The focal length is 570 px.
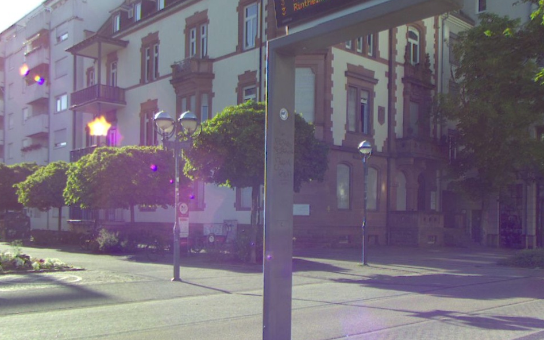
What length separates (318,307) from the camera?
8620 millimetres

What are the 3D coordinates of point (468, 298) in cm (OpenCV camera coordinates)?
(327, 208, 965)

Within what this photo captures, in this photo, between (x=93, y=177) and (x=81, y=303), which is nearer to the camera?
(x=81, y=303)

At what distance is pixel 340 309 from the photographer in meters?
8.33

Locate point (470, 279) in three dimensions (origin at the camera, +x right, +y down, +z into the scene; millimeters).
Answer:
(4542, 2441, 13335)

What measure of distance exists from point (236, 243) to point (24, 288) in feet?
32.8

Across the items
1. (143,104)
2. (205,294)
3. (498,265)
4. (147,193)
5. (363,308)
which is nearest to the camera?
(363,308)

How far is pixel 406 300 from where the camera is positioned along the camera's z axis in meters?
9.50

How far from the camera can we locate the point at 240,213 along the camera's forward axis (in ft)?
95.2

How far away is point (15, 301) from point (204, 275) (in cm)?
524

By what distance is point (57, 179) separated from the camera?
29.2 meters

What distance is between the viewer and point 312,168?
17739 millimetres

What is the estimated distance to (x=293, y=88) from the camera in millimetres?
5332

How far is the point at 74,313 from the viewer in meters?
8.22

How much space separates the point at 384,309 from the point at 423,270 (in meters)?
8.45

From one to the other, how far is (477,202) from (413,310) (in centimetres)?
3056

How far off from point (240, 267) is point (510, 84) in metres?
11.4

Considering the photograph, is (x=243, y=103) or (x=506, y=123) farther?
(x=506, y=123)

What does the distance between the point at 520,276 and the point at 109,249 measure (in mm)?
16239

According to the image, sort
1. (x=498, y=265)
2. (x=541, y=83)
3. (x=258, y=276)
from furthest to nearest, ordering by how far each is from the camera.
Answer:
(x=541, y=83), (x=498, y=265), (x=258, y=276)

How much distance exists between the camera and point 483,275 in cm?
1449

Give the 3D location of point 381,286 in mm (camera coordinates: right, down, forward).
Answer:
(2271, 2349, 11977)

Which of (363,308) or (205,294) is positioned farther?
(205,294)
